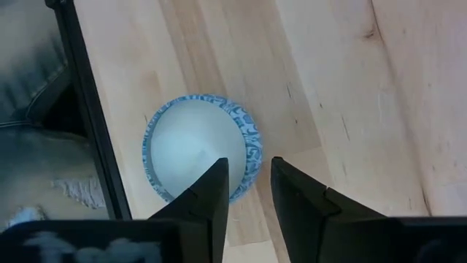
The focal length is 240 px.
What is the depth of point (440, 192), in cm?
11.8
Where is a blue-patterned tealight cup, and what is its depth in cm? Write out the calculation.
Pixel: (201, 149)
Edges: (142, 147), (261, 149)
Size in pixels = √((261 − 142)² + (149 − 147)²) = 119 px
Real size ≈ 6.3 cm
Distance from the camera = focal length × real size ÷ size in pixels = 240 × 6.3 ÷ 119 = 12.7 cm
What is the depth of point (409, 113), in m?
0.120
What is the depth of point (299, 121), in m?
0.136
